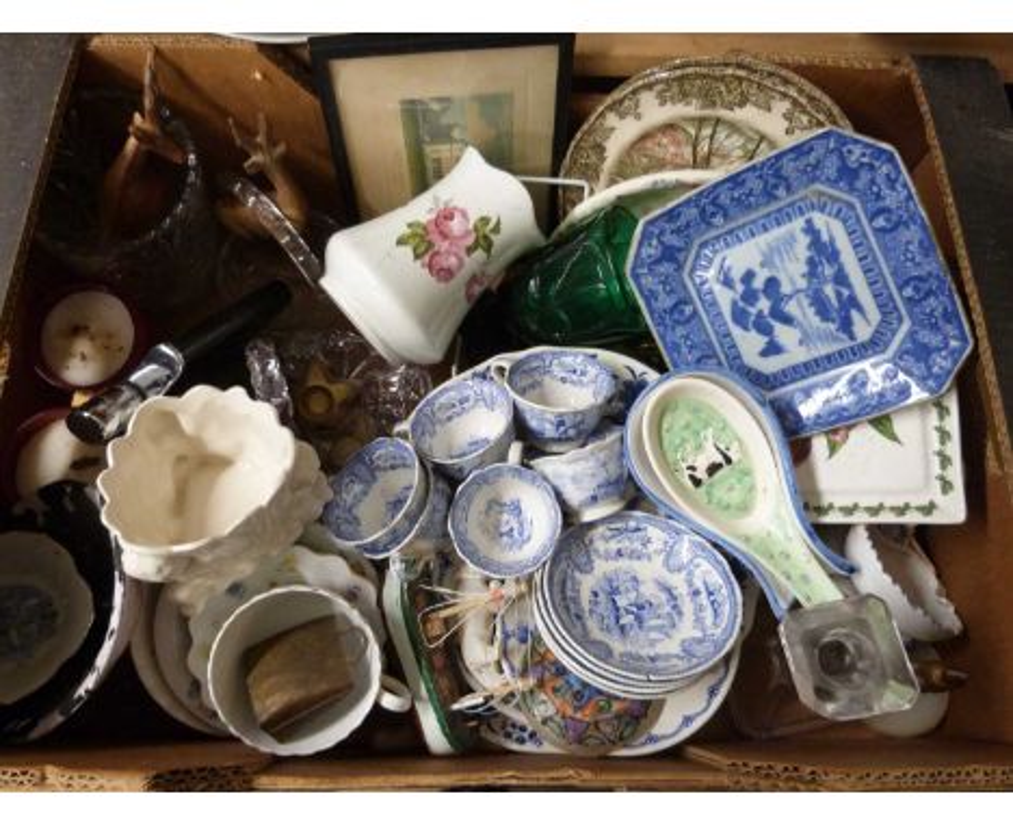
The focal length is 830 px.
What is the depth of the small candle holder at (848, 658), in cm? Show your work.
Opposite edges: (789, 673), (904, 646)
Real span: about 10.0 cm
Span in the image = sqrt((904 - 789)^2 + (673 - 646)^2) = 118 px
Depth = focal length * real span / span in the image = 830 * 10.0 / 118 = 70.3 cm
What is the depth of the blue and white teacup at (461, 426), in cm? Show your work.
Opposite edges: (415, 450), (512, 403)
Real span: about 10.5 cm
Span in the image = sqrt((512 - 415)^2 + (450 - 403)^2) = 108 px
Depth = focal length * real span / span in the image = 830 * 10.5 / 108 = 80.7 cm
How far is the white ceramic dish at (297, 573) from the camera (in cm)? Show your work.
Opposite edges: (187, 658), (377, 587)
Real span: about 18.7 cm
Span in the image = sqrt((377 - 187)^2 + (658 - 587)^2) = 203 px
Depth = focal length * real span / span in the image = 830 * 18.7 / 203 = 76.5 cm
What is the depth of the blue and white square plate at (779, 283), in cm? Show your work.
Opposite edges: (661, 354), (934, 235)
Real span: about 28.8 cm
Span in the image = sqrt((934 - 661)^2 + (354 - 235)^2) = 298 px
Depth = focal length * real span / span in the image = 830 * 28.8 / 298 = 80.2 cm
